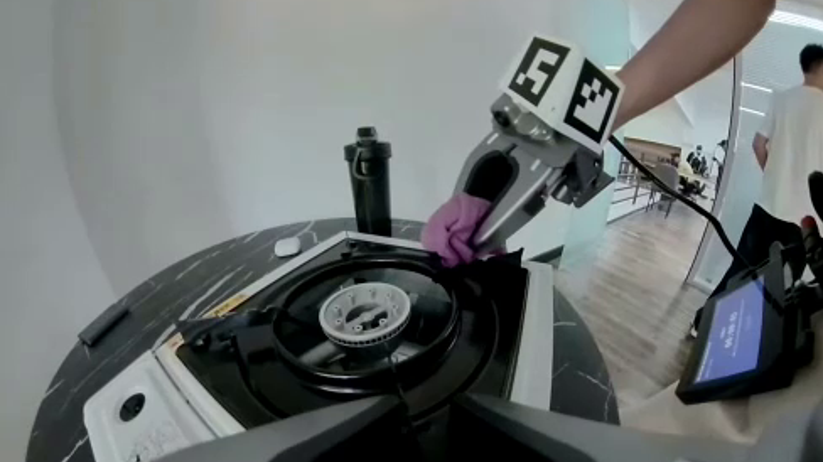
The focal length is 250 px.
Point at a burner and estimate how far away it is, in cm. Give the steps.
Pixel: (361, 317)
Endpoints: (317, 315), (408, 315)
Apparent size = 408 - 317 = 91 px
Physical size ~ 6.7 cm
Distance from the camera = focal length * physical size / apparent size = 250 * 6.7 / 91 = 18.4 cm
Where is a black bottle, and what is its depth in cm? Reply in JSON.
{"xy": [370, 182], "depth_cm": 45.2}
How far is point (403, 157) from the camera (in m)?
0.969
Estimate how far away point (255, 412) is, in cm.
10.8
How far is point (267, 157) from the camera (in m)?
0.715
